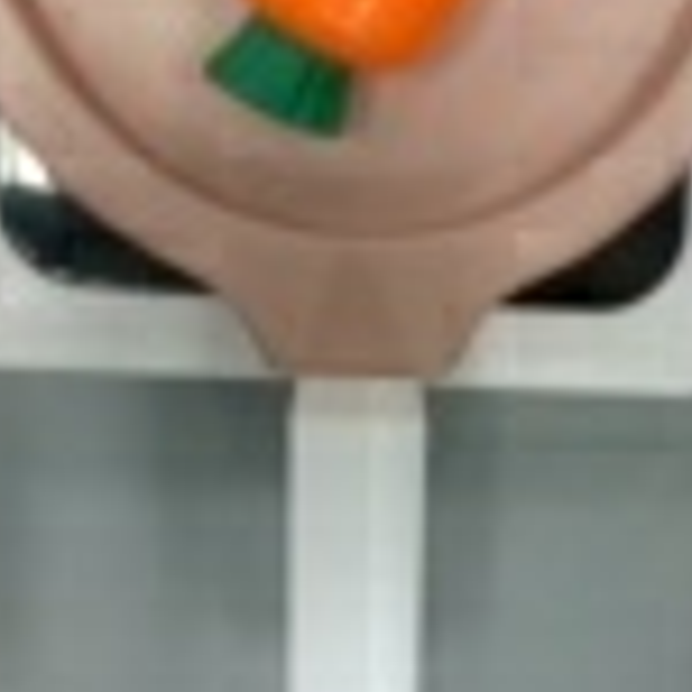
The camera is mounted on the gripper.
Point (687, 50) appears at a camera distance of 21.0 cm.
